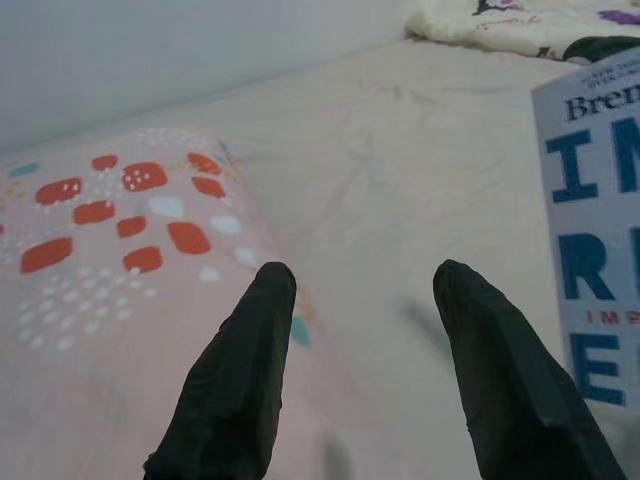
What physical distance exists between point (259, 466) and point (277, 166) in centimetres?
54.6

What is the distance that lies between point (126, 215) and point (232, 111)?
56.3 cm

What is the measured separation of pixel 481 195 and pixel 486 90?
36.5cm

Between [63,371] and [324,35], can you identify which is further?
[324,35]

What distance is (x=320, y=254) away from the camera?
1.439 feet

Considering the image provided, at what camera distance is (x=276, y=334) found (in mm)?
81

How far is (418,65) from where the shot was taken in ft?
2.93

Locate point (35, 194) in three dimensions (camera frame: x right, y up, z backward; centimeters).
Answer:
(-21.3, 3.4, -30.0)

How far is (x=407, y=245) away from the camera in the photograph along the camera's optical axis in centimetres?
43.6

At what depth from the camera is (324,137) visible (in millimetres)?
660

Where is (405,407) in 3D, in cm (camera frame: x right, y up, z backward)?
(6.1, -12.4, -30.0)

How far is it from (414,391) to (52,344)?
239mm

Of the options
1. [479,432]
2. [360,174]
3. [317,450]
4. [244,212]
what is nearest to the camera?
[479,432]

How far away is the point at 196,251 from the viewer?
9.85 inches

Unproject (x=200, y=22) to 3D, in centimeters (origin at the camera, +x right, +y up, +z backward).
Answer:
(-24.5, 43.3, -80.7)

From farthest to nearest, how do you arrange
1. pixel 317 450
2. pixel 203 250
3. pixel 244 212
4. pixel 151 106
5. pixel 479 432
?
pixel 151 106 → pixel 244 212 → pixel 203 250 → pixel 317 450 → pixel 479 432

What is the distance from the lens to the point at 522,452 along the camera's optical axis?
6.5cm

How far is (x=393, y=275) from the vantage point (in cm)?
40.3

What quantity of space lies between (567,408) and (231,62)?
93.1cm

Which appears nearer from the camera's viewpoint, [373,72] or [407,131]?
[407,131]

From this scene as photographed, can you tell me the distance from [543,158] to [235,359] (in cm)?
25.8

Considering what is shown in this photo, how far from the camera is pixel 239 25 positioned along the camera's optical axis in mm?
844

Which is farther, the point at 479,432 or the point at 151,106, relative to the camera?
the point at 151,106
